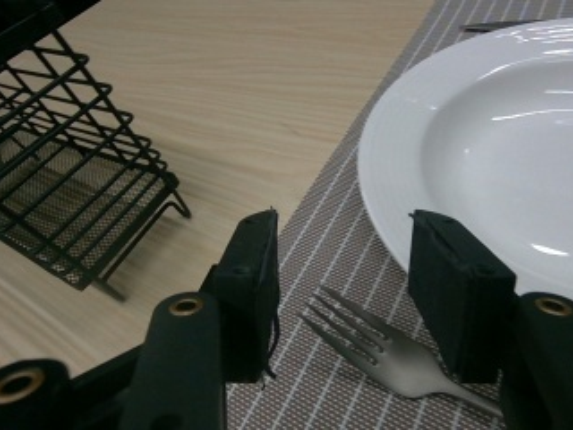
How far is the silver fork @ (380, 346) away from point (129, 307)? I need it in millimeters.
139
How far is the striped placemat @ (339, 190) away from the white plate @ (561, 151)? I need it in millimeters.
123
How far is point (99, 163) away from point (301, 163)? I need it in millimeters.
168
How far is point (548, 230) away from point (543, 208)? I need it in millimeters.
13
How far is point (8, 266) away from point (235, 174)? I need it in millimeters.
163
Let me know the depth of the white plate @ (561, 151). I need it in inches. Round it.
8
